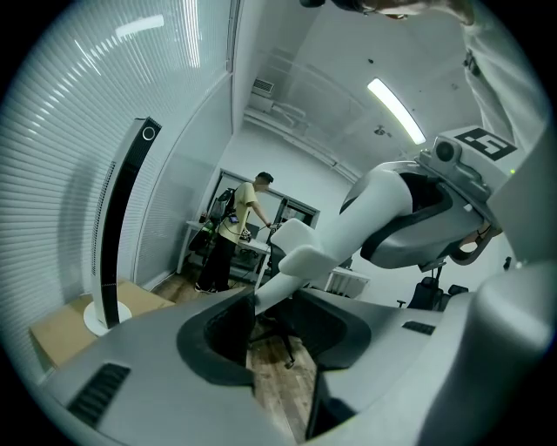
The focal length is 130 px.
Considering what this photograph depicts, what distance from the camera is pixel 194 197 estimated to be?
1649 millimetres

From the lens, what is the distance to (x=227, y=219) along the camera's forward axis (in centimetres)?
140.6

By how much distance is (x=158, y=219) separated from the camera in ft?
3.16

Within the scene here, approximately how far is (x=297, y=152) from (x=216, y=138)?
5.924 ft

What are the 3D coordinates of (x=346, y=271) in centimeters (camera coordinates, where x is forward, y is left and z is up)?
(260.0, -151.1, -102.6)

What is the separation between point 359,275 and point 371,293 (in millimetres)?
598

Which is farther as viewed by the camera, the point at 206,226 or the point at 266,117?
the point at 266,117

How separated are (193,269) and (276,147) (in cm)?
283.6

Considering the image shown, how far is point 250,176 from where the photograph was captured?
2460mm

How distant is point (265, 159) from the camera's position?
253.3 centimetres

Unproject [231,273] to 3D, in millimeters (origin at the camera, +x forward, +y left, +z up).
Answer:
(2366, 898, -934)

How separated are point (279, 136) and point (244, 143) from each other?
2.623 feet

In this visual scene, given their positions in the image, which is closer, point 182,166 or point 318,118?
point 182,166

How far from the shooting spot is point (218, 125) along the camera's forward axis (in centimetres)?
136.2

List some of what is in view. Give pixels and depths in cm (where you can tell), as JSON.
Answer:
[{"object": "distant person", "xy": [239, 231], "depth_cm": 145.8}, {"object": "tower fan", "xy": [117, 236]}]

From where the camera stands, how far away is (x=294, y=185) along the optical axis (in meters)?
2.73

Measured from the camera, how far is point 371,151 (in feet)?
8.38
